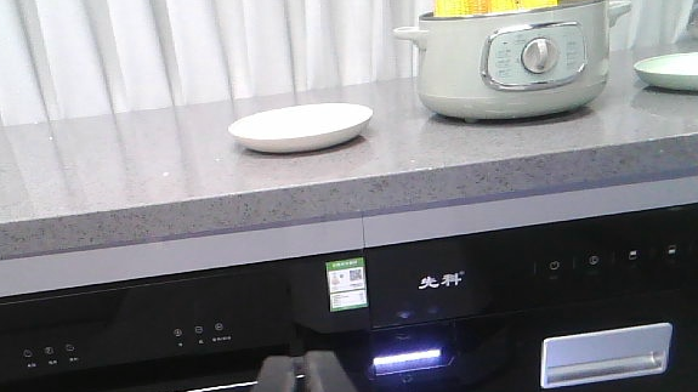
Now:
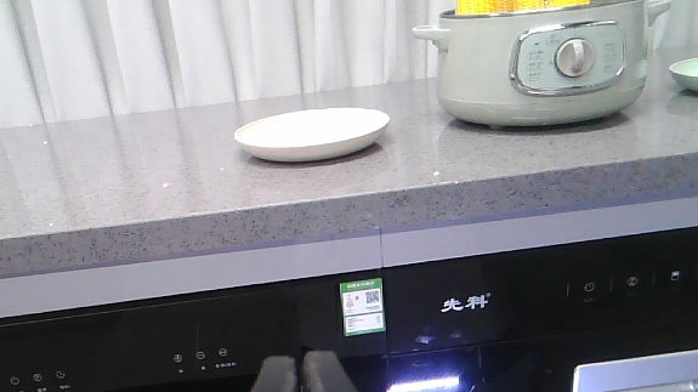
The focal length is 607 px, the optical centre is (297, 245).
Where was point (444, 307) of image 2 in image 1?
[422, 284]
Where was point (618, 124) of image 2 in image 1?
[582, 116]
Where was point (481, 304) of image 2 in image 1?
[455, 281]
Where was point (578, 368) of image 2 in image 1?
[546, 341]
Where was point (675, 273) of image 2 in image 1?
[633, 252]
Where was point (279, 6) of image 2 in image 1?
[272, 9]
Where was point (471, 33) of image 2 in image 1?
[446, 34]
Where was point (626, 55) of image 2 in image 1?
[588, 53]
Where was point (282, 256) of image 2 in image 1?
[272, 237]
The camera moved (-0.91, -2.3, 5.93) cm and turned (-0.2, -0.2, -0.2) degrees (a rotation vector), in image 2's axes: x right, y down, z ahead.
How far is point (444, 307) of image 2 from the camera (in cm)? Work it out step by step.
Match in image 1: (422, 284)
Lens distortion: small
With the camera's turn undone = (422, 284) rotated by (0.2, 0.2, 0.2) degrees = (424, 282)
Parallax in y = 282 - 307 = -25 px
Pixels from centre = 282 - 245 = 37 px
Depth = (focal length * move down - pixels from centre * move ahead) / parallax = (607 * (-2.3) - 37 * 5.93) / (-25) = (-1396.1 - 219.41) / (-25) = -1615.51 / (-25) = 64.6 cm
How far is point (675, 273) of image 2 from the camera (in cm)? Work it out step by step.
Match in image 1: (633, 252)
Lens distortion: small
With the camera's turn undone = (633, 252) rotated by (0.2, 0.2, 0.2) degrees = (636, 251)
Parallax in x = 636 - 675 = -39 px
Pixels from centre = 636 - 297 = 339 px
Depth = (focal length * move right - pixels from centre * move ahead) / parallax = (607 * (-0.91) - 339 * 5.93) / (-39) = (-552.37 - 2010.27) / (-39) = -2562.64 / (-39) = 65.7 cm
